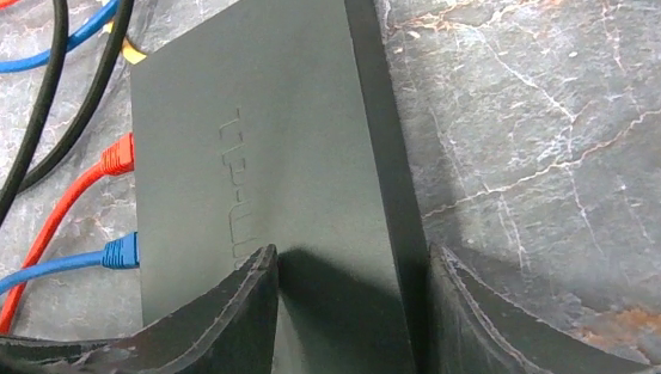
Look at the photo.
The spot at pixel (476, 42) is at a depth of 0.159 m.
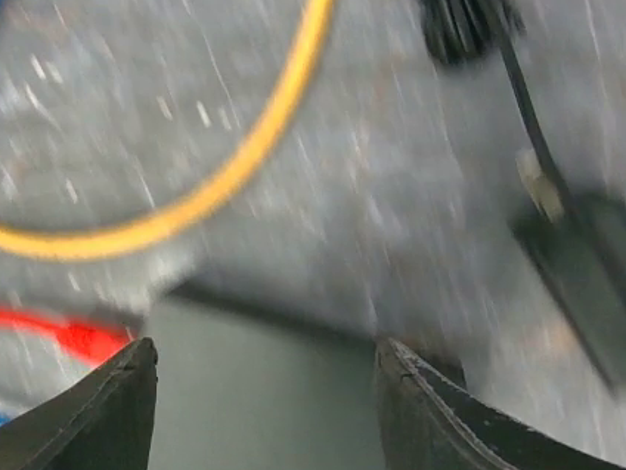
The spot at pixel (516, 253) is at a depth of 0.200 m.
